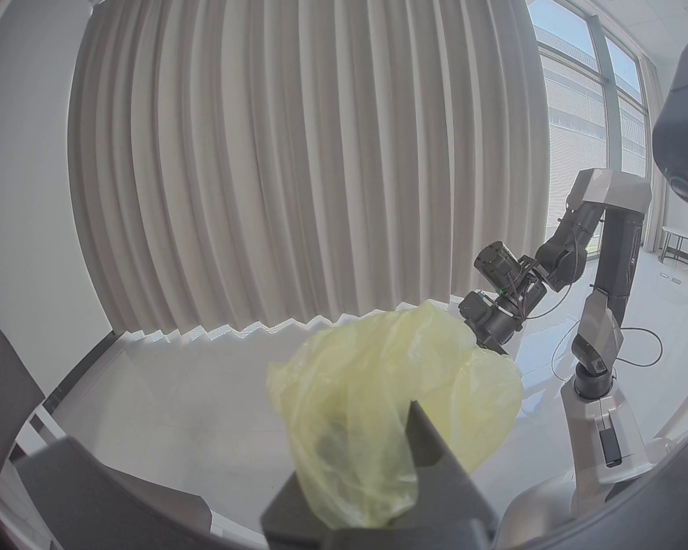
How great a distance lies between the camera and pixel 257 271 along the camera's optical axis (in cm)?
131.3

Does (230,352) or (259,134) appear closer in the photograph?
(259,134)

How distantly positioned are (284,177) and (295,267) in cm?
50.2

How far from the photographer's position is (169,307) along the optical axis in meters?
1.363

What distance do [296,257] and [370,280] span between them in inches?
18.35

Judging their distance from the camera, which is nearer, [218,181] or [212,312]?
[218,181]

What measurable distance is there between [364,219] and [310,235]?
31.4 cm

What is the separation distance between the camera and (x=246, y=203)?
1.169 meters

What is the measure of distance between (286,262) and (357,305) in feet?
1.657

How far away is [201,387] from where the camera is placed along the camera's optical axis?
3.476ft

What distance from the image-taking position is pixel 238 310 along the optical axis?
1422mm

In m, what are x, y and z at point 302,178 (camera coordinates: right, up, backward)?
(-0.225, 0.494, -1.122)

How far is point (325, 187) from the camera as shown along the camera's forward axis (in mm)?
1166

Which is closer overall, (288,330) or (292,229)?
(292,229)

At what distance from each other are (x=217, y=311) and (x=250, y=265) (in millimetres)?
486

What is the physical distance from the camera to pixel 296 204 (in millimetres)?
1206

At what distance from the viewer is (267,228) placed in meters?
1.286

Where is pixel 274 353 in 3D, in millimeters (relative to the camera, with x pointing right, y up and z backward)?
(-408, -451, -1277)

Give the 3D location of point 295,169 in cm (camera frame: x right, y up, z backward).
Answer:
(-26.4, 54.8, -111.8)

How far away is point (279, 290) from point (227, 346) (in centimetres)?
49.7

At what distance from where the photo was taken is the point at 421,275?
134.2cm
